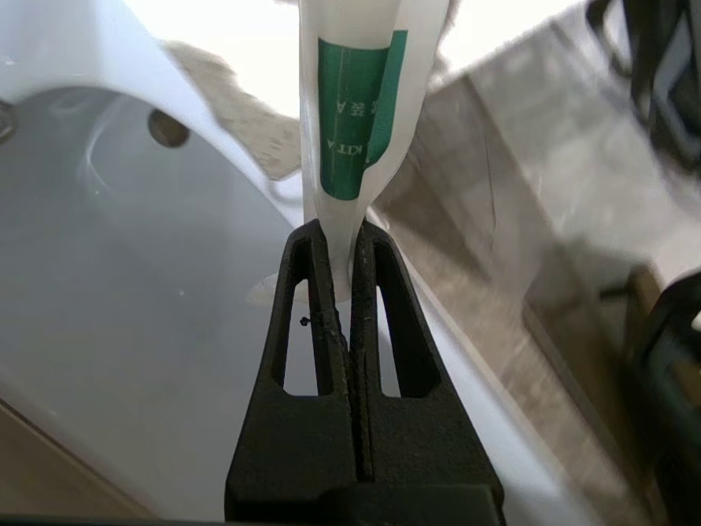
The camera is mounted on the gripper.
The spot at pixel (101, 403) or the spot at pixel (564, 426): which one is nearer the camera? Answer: spot at pixel (564, 426)
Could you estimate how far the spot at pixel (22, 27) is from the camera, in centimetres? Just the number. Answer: 41.3
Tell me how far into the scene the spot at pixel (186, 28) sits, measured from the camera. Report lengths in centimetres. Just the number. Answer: 17.5
